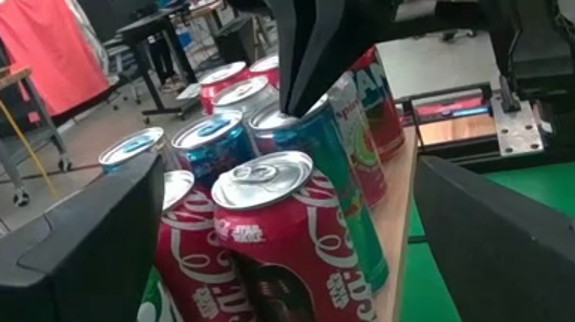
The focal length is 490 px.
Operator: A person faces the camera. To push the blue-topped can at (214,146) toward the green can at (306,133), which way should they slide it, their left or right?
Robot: left
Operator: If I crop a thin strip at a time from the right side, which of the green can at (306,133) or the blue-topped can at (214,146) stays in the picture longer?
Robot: the blue-topped can
